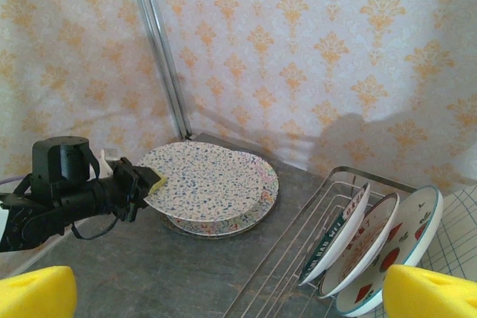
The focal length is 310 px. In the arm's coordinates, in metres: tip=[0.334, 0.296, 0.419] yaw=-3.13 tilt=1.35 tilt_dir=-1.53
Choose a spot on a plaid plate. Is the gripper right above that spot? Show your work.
Plaid plate: at (460, 231)
Going straight down, the gripper lands: below the image
Gap right in the image ≈ 0.248 m
Gap up in the image ≈ 0.187 m
Image right, in the arm's axes = (cos(yaw), sin(yaw)) = (cos(-3.13), sin(-3.13)) = (-1.000, -0.012)
Image up, in the arm's axes = (-sin(yaw), cos(yaw)) = (0.012, -1.000)
Move = gap right * image right + gap up * image up = 0.248 * (-1.000, -0.012) + 0.187 * (0.012, -1.000) = (-0.246, -0.190) m
Goal = tip + move = (0.334, 0.296) + (-0.246, -0.190) = (0.088, 0.106) m
Distance to move = sqrt((-0.246)^2 + (-0.190)^2) = 0.311 m
Lined up (within 0.02 m)? 0.311 >= 0.02, so no
